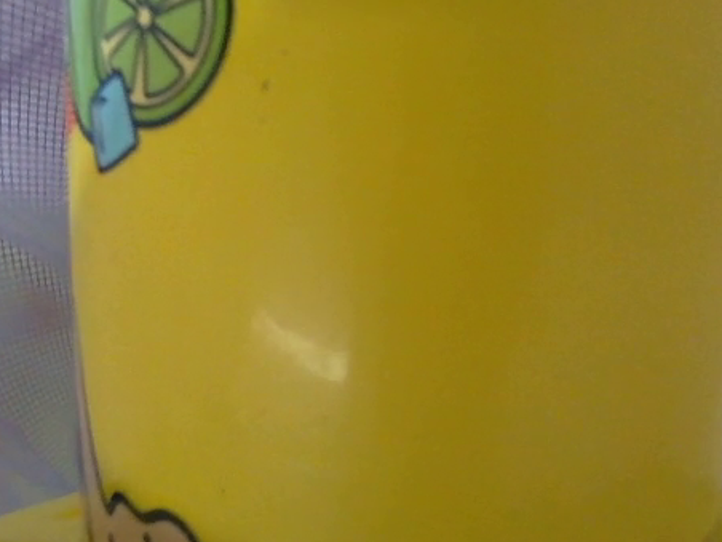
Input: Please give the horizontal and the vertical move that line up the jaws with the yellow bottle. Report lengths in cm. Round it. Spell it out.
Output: Zero centimetres right, then five centimetres up
